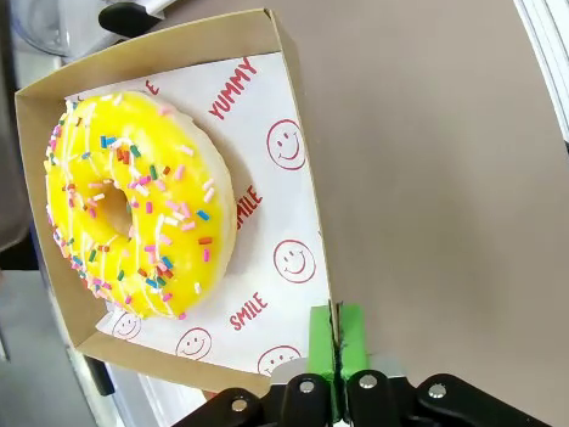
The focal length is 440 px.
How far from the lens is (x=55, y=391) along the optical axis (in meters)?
2.354

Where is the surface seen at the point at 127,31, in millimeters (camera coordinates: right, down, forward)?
(-201, -226, 497)

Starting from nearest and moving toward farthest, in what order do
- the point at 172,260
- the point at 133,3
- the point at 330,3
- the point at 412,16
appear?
the point at 172,260, the point at 412,16, the point at 330,3, the point at 133,3

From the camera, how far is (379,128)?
1.321ft

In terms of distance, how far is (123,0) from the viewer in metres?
0.500

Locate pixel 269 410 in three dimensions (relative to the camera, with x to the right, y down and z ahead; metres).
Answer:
(-0.004, 0.048, 0.100)

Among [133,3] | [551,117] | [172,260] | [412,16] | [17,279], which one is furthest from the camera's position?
[17,279]

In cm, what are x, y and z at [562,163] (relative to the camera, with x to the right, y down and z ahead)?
(24.3, -4.3, 33.2)

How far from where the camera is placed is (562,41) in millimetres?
432

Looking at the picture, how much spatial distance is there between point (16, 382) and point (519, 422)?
344.7 centimetres

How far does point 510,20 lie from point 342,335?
347 mm

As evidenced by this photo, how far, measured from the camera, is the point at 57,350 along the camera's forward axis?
225.2cm

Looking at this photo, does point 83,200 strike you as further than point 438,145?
No

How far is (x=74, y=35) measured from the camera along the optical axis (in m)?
0.558

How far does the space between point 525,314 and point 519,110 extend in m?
0.189

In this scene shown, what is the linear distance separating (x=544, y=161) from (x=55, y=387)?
111.84 inches

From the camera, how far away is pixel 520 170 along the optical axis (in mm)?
350

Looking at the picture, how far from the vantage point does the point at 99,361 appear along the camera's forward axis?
0.331m

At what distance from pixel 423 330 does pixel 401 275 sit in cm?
6.0

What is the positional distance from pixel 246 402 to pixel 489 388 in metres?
0.376

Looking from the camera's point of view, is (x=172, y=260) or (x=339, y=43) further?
(x=339, y=43)

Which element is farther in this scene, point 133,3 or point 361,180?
point 133,3

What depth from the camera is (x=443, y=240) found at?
0.388 metres
